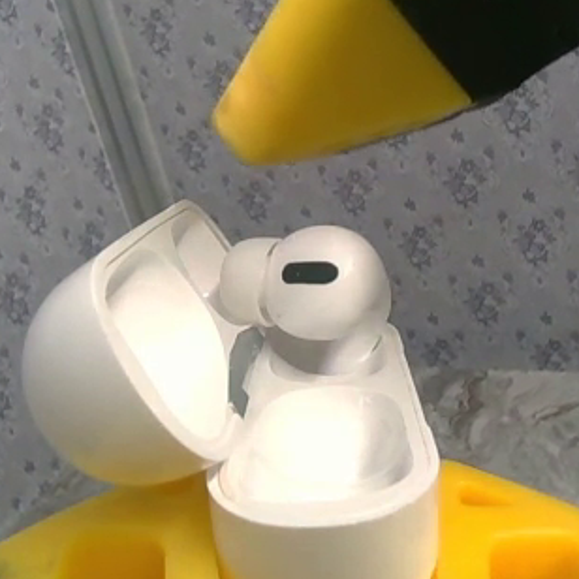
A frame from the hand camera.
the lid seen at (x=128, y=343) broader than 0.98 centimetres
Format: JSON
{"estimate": true}
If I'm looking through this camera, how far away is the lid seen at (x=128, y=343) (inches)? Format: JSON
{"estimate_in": 2.7}
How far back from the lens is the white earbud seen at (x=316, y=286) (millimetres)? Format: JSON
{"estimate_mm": 81}
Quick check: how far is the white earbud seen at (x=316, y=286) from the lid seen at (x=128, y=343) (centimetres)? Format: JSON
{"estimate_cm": 2.2}
